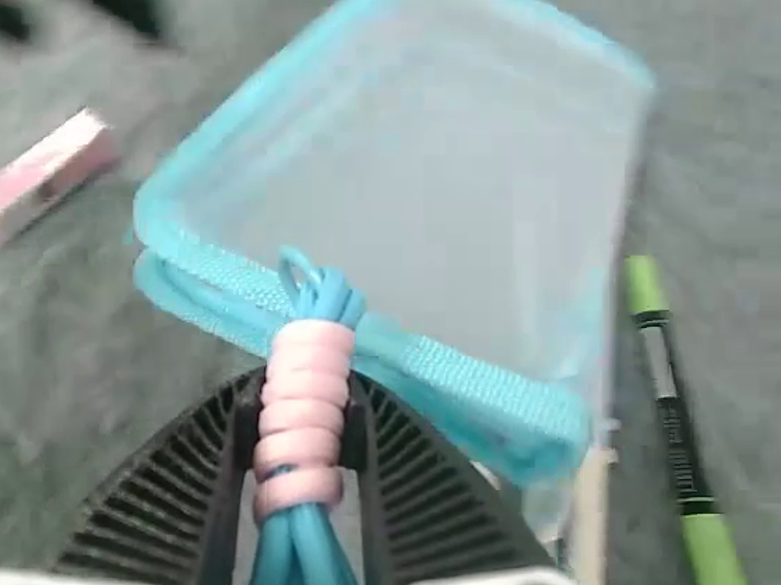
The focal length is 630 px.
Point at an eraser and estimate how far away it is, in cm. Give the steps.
Location: (38, 173)
Opposite edges: (22, 155), (56, 202)
Apparent size = √((56 - 22)² + (202 - 155)²) = 58 px
True size ≈ 2.5 cm
Depth = focal length · true size / apparent size = 630 · 2.5 / 58 = 27.2 cm
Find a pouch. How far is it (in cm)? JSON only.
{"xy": [446, 191], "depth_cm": 26.7}
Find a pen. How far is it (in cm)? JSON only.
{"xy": [676, 429], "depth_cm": 22.6}
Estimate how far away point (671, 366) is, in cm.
23.7
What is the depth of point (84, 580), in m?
0.076
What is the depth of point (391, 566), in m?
0.083
